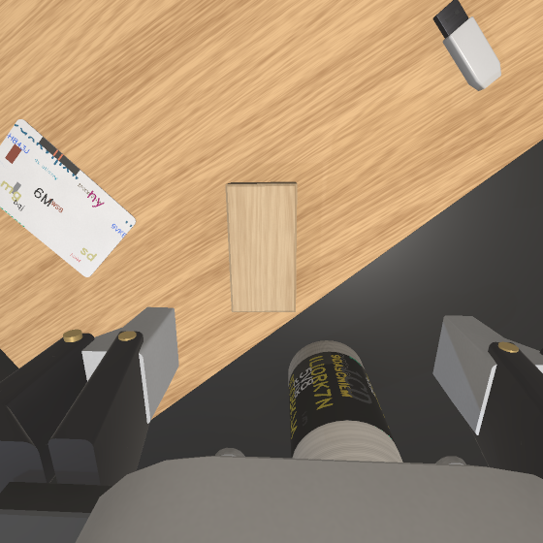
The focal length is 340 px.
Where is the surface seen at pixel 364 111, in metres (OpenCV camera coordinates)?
(0.052, -0.090, 0.195)

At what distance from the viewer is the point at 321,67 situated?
0.619 ft

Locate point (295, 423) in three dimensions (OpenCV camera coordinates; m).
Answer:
(0.013, 0.080, 0.183)

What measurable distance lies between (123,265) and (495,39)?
250 mm

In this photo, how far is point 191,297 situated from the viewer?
0.230m

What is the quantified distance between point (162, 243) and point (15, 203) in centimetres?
9.3

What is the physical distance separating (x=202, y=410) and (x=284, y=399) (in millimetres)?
62

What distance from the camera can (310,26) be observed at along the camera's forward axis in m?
0.183

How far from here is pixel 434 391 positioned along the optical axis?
0.246 metres

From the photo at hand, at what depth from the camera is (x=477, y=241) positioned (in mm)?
214

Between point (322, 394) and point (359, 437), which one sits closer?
point (359, 437)

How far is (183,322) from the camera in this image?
236 mm

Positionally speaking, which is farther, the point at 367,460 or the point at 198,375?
the point at 198,375

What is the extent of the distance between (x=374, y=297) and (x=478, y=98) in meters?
0.127

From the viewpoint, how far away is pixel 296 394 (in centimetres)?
20.2

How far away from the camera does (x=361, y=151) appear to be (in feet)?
0.659
